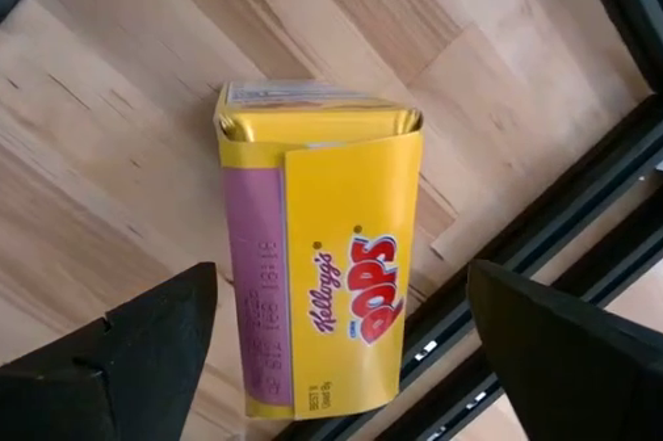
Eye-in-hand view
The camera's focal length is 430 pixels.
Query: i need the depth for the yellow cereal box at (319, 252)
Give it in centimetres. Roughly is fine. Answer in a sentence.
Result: The distance between the lens and the yellow cereal box at (319, 252) is 8 cm.
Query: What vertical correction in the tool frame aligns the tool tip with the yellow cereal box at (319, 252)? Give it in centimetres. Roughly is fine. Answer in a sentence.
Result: Relative to where the jaws point in the wrist view, the yellow cereal box at (319, 252) is 2 cm up.
